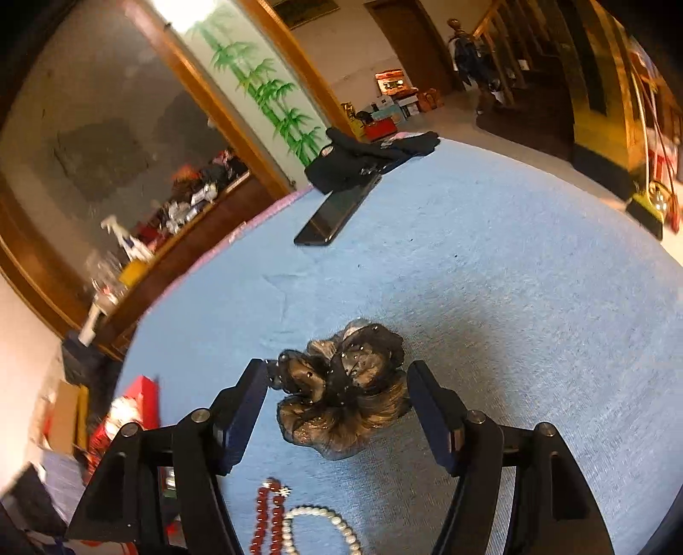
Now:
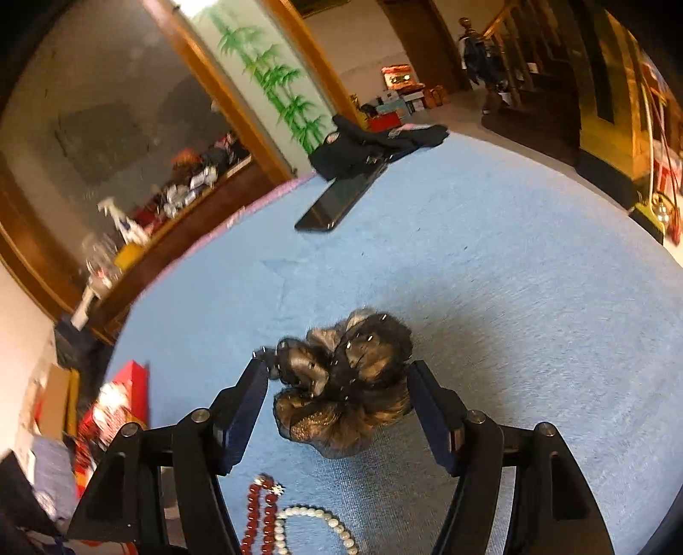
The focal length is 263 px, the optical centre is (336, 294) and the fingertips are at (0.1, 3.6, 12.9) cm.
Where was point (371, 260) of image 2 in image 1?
[367, 271]
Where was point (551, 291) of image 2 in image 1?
[544, 292]
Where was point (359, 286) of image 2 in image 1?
[356, 297]
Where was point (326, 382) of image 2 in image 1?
[323, 389]
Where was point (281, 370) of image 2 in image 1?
[283, 380]
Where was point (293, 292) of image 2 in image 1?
[294, 306]
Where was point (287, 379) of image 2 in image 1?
[289, 388]
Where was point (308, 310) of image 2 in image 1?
[307, 324]
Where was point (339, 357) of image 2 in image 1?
[335, 366]
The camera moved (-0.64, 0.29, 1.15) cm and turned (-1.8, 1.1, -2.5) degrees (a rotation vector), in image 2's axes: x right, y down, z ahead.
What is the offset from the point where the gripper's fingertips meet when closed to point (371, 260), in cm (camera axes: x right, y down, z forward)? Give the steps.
In image 1: (367, 271)
Lens distortion: small
Corrected for the turn = (367, 271) rotated by (1.8, -1.1, 2.5) degrees = (363, 264)
Parallax in x = 363 − 371 = -8 px, too small to triangulate
Depth ≈ 25.0 cm
Right of the camera = (x − centre x) × depth ÷ focal length = (371 − 336) × 25.0 ÷ 263 = 3.3 cm
Down from the camera = (y − centre y) × depth ÷ focal length = (260 − 294) × 25.0 ÷ 263 = -3.2 cm
Offset = (right, down, depth) − fingertips = (3.3, -3.2, 25.0) − (0.1, 3.6, 12.9) = (3.2, -6.8, 12.1) cm
Between the fingers? no
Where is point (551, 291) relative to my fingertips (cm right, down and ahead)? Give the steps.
In image 1: (544, 292)
Lens distortion: too large to triangulate
Depth ≈ 13.9 cm
Right of the camera ≈ 15.2 cm
Down from the camera ≈ -0.2 cm
Offset = (right, down, depth) − fingertips = (15.2, -0.2, 13.9) − (0.1, 3.6, 12.9) = (15.1, -3.8, 1.0) cm
Between the fingers? no
